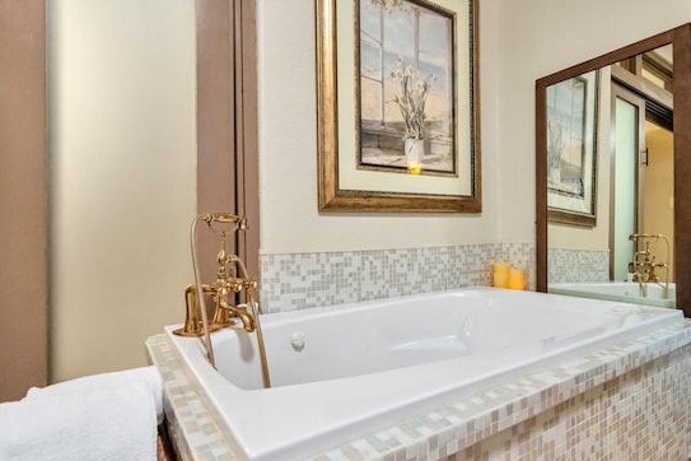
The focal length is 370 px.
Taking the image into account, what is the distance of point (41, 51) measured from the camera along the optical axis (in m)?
1.18

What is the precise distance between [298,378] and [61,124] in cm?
116

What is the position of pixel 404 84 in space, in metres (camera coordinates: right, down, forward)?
(0.28, -0.70, 1.81)

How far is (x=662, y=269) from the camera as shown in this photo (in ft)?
4.99

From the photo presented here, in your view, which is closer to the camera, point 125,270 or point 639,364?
point 639,364

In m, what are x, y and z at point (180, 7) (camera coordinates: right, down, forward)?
(-0.62, -0.83, 1.41)

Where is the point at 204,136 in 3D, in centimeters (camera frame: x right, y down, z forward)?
(-54, -36, 144)

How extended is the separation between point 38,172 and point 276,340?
93cm

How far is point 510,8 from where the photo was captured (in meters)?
2.12

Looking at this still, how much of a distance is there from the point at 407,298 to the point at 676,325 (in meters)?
0.98

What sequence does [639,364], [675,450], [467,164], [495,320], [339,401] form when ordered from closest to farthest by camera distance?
[339,401]
[639,364]
[675,450]
[495,320]
[467,164]

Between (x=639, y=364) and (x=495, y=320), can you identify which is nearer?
(x=639, y=364)

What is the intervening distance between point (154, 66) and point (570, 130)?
1.92 m

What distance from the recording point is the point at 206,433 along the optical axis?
0.63 m

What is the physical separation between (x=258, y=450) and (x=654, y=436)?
4.29ft

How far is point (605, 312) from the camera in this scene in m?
1.42

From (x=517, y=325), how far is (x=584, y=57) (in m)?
1.33

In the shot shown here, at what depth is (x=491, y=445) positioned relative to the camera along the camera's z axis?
2.31 feet

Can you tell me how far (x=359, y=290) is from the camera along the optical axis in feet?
5.47

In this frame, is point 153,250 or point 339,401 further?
point 153,250

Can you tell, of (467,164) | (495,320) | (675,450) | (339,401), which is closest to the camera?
(339,401)

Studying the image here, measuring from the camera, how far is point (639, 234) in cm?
157

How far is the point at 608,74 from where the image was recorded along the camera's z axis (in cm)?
172
